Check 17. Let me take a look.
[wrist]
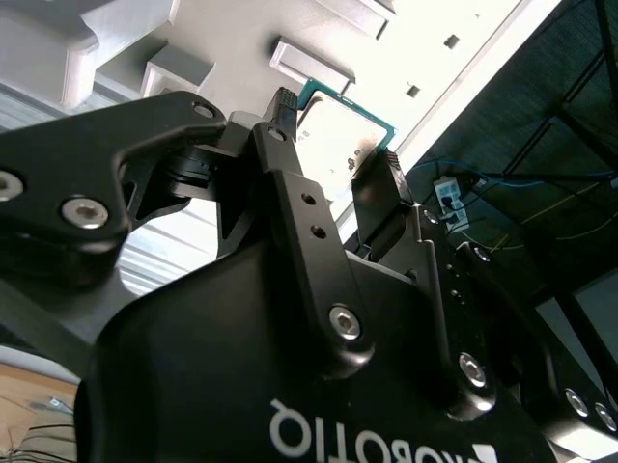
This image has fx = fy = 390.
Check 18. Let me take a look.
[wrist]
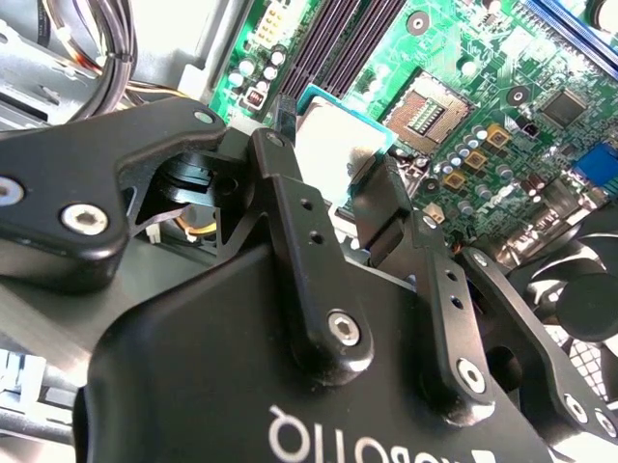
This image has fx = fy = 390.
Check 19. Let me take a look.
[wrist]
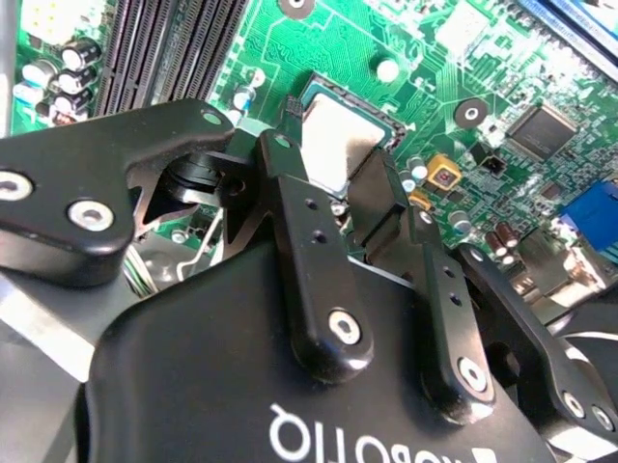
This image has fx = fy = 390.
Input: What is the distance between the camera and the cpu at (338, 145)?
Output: 151 mm
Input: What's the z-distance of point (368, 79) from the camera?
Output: 137 mm
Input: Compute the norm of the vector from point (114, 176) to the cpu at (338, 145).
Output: 94 mm
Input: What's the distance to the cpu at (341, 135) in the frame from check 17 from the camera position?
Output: 157 mm
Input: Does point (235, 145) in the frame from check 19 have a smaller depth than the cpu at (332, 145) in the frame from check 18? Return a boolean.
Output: true
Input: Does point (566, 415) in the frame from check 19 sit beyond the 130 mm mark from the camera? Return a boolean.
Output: false
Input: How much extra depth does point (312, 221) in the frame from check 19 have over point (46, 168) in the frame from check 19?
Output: 22 mm
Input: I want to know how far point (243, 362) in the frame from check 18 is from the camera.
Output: 63 mm
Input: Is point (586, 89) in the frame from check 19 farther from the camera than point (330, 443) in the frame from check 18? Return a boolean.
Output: true
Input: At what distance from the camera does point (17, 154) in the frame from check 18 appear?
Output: 68 mm
